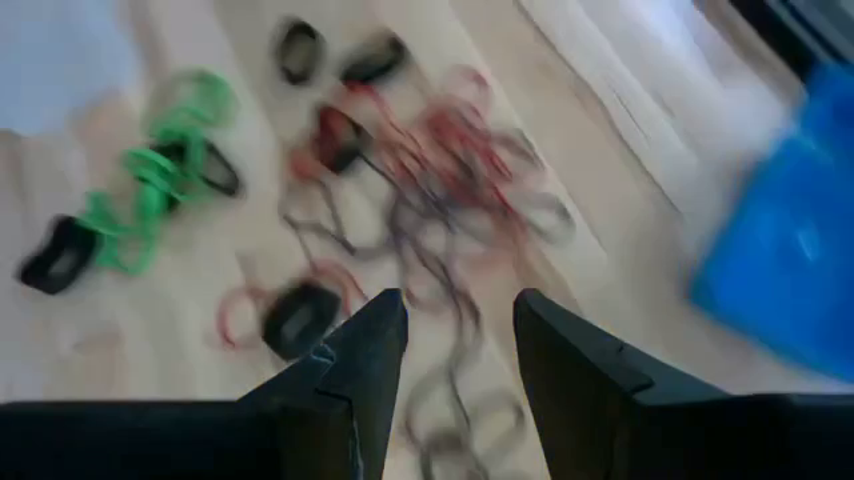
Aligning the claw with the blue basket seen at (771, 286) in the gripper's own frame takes 0.196 metres to the right and 0.061 metres down.
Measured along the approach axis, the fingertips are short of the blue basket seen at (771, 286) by 0.134 metres.
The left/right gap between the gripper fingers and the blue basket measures 0.196 metres to the right.
